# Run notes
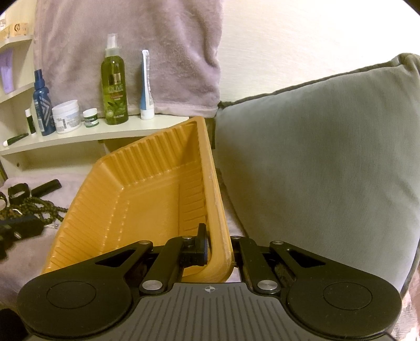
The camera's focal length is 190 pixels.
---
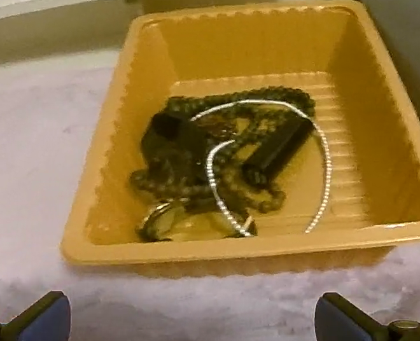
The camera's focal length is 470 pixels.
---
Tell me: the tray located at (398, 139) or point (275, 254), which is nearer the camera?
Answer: Point (275, 254)
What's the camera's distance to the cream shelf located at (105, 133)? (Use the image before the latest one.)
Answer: 31 cm
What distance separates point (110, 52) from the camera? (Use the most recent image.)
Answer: 52 cm
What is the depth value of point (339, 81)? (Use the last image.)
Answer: 41 cm
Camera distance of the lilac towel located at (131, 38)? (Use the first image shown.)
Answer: 27 cm
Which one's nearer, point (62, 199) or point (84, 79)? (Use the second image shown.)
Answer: Point (62, 199)
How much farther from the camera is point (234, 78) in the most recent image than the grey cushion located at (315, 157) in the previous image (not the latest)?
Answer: 27 cm
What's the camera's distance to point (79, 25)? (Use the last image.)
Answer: 54 cm
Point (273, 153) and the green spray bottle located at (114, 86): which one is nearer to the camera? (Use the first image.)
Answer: Point (273, 153)
